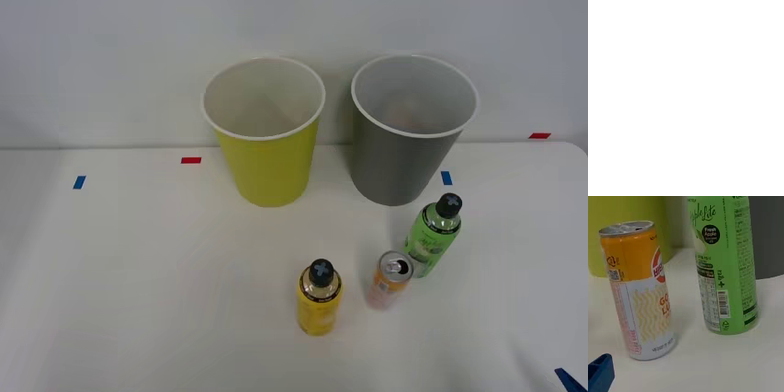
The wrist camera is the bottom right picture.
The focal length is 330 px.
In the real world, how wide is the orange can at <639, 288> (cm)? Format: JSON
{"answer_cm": 5.1}
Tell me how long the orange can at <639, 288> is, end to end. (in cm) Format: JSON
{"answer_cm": 13.8}
